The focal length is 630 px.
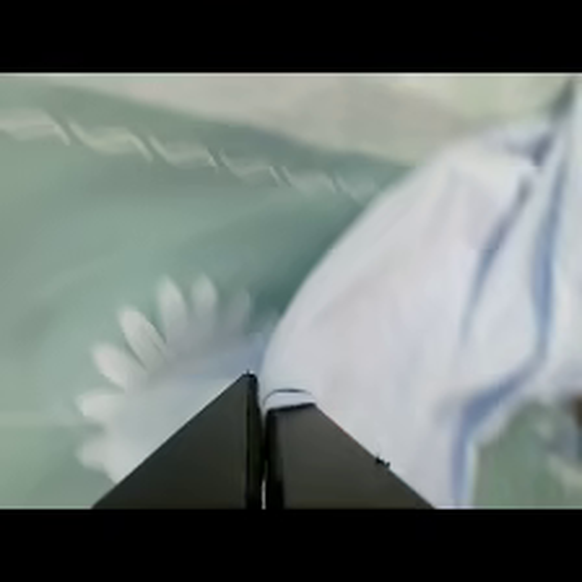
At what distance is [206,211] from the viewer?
294 millimetres

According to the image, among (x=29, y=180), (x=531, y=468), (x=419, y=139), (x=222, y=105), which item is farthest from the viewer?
(x=531, y=468)

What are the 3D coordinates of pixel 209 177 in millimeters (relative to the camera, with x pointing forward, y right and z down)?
(294, -29, -58)

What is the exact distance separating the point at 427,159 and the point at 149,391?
208mm

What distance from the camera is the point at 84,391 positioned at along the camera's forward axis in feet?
0.875

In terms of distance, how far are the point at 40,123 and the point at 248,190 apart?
3.89 inches

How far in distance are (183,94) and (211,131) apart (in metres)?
0.021

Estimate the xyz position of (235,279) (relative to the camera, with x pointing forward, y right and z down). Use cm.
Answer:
(30.3, -1.7, -1.1)

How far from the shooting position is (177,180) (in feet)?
0.937

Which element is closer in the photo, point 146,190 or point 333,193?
point 146,190

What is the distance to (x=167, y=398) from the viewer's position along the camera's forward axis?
0.939ft

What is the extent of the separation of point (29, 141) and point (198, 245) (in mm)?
85

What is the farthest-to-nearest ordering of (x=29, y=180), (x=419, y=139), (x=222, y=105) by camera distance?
(x=419, y=139) → (x=222, y=105) → (x=29, y=180)

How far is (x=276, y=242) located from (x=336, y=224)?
0.039 metres

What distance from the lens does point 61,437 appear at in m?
0.262

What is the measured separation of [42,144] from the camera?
0.255m

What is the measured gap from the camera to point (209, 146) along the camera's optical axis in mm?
293

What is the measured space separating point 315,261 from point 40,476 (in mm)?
166

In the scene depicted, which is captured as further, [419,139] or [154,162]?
[419,139]

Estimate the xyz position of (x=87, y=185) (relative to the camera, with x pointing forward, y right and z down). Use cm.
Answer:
(26.5, -7.8, -4.9)

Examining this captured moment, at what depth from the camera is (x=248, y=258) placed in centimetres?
30.6

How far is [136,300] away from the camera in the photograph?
0.278 meters

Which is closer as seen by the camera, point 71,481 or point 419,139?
point 71,481
